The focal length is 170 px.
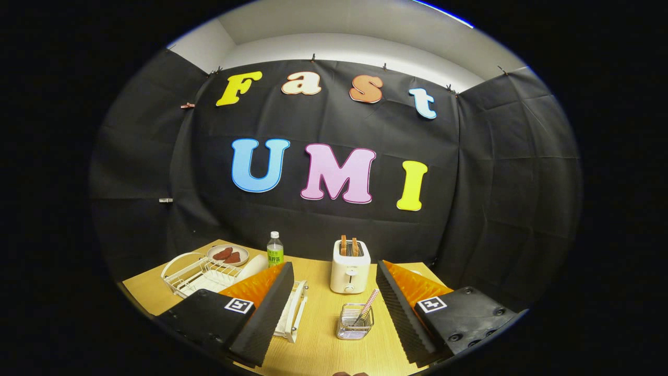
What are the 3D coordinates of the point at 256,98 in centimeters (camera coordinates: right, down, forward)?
(-48.0, -64.5, 75.8)

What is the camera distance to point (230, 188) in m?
0.788

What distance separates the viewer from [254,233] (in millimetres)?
821

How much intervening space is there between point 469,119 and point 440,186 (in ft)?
1.895

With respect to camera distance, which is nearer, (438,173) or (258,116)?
(258,116)

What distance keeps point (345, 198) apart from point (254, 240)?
563mm

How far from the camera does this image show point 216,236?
32.25 inches

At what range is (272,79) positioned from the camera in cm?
75.3

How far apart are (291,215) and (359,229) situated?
1.157 ft

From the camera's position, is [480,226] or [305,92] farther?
[305,92]

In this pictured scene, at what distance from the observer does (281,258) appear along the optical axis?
21.95 inches

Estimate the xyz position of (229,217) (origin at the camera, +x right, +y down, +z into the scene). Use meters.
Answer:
(-0.607, 0.144, 0.809)

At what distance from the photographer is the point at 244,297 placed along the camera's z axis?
0.234 ft

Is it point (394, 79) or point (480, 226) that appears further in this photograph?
point (394, 79)

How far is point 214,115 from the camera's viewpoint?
733 mm

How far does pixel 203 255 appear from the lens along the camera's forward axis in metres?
0.559

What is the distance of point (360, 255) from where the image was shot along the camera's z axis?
0.551 metres

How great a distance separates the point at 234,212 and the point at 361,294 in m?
0.772

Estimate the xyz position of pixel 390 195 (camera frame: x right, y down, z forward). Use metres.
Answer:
(0.267, 0.003, 0.865)

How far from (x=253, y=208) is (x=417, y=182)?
0.886 m

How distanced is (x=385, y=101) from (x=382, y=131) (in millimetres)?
243
